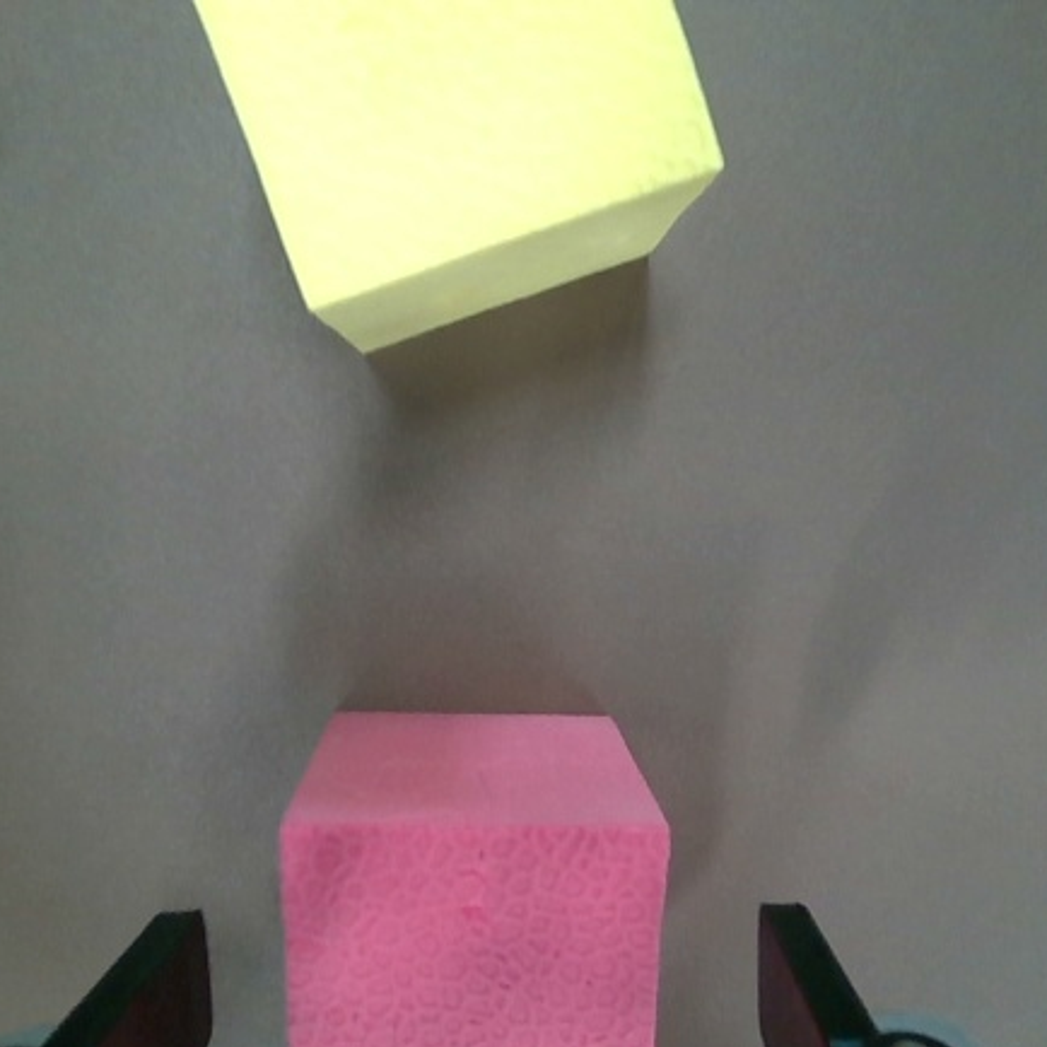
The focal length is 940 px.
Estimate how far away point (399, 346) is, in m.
0.184
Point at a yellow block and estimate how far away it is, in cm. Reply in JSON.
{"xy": [461, 155], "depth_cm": 12.1}
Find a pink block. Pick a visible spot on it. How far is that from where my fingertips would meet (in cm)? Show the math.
Where the fingertips would meet: pixel (484, 922), depth ≈ 16.4 cm
Pink block: pixel (478, 857), depth ≈ 13.5 cm
Ahead = object depth − fingertip depth = 13.5 − 16.4 = -2.9 cm
Right of the fingertips ≈ 0.1 cm
Down from the fingertips ≈ -2.0 cm
Distance = √(ahead² + right² + down²) = √((-2.9)² + 0.1² + (-2.0)²) = 3.5 cm
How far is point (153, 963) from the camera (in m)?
0.129
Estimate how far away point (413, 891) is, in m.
0.135
